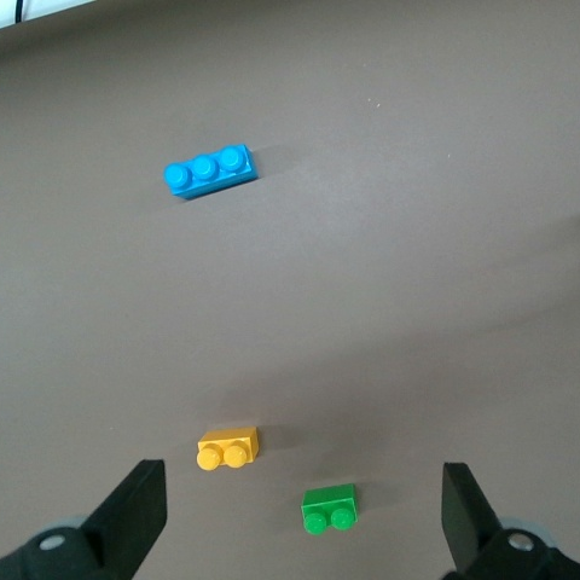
With pixel x growing to the right, is the x of the green two-stud brick at (x=328, y=506) minus the x of the small orange-yellow plastic block at (x=233, y=447) negative or positive?

Positive.

To help a person at the camera spot the blue three-stud brick at (x=226, y=168), should I tell them it's right or left of the green two-stud brick at (x=328, y=506)?

Left.

Were the blue three-stud brick at (x=226, y=168) moved across to the gripper's other side, would it appear right of the gripper in the image?

Yes.

